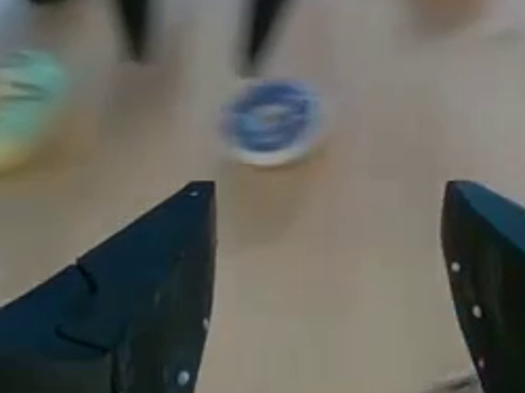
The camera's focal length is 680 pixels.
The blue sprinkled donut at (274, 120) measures 2in across.
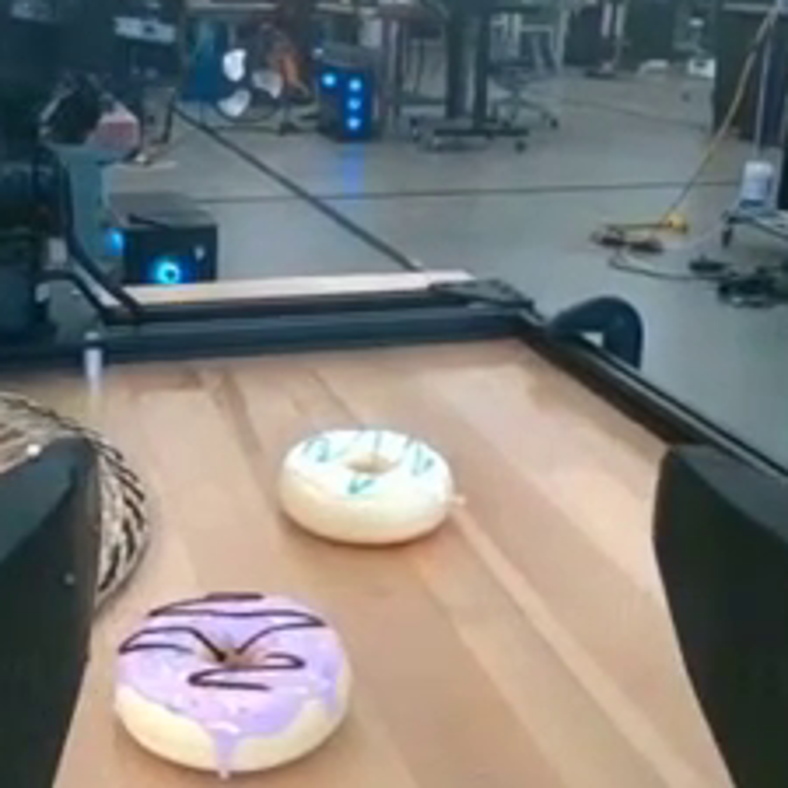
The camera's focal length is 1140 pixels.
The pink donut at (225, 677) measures 3in across.
